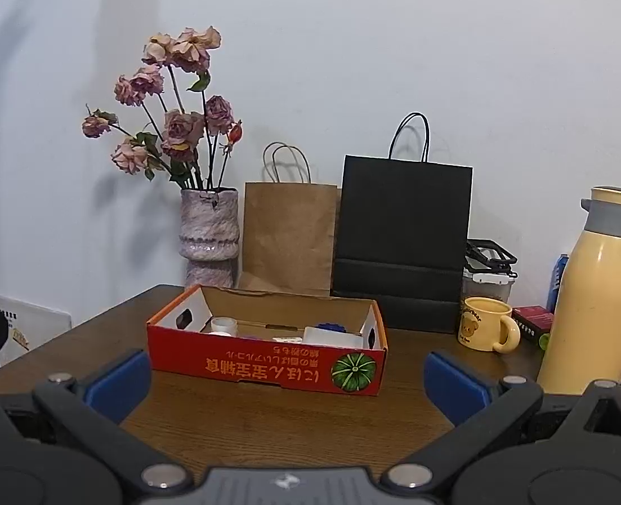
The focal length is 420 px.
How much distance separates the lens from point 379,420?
0.47 meters

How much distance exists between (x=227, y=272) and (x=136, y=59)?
0.60 metres

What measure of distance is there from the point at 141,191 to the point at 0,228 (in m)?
0.60

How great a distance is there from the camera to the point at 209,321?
2.434 feet

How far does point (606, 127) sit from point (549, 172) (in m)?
0.20

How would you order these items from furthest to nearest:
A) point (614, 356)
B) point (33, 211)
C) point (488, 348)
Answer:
point (33, 211) > point (488, 348) > point (614, 356)

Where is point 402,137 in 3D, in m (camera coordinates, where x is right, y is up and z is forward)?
(0.197, 0.242, 0.851)

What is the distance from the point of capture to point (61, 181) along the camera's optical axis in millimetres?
1017

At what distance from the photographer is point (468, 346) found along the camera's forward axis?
2.332ft

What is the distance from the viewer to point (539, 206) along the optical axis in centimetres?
82.0

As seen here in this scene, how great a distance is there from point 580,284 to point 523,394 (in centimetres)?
52.0

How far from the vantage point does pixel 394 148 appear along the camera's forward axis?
2.814 ft

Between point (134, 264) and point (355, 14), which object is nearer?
point (355, 14)

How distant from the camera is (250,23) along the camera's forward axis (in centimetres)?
85.8

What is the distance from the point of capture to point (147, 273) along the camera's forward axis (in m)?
1.01

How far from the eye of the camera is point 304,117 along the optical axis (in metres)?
0.88

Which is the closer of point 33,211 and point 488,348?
point 488,348

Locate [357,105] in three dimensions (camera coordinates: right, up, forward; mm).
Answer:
(103, 313, 853)

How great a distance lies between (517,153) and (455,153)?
141mm

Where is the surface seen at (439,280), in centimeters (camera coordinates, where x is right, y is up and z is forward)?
(24.6, -5.4, 77.1)

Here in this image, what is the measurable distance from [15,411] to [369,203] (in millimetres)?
745

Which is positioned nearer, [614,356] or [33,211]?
[614,356]

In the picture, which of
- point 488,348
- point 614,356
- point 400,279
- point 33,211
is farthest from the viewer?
point 33,211
